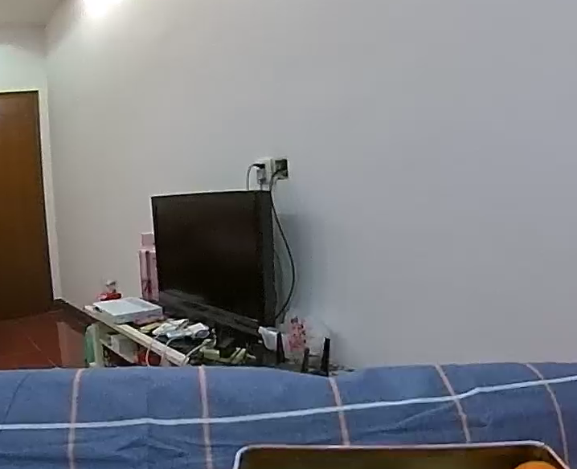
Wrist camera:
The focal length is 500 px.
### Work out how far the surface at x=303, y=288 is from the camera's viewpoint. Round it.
168 cm

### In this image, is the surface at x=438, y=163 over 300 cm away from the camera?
no

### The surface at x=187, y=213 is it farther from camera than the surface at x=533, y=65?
yes

